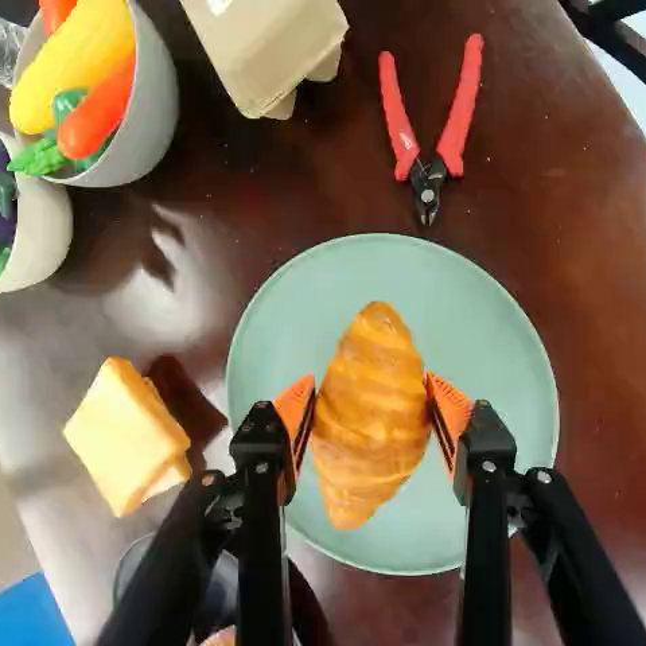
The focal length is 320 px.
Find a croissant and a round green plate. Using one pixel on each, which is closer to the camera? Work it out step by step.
Croissant: at (372, 464), depth ≈ 16.2 cm
Round green plate: at (505, 351), depth ≈ 21.3 cm
Compare the depths: 16.2 < 21.3
Closer: croissant
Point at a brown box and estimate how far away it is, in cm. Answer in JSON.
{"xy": [269, 46], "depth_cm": 20.0}
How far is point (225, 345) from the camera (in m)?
0.299
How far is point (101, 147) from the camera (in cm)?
23.9
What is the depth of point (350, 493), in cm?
17.4
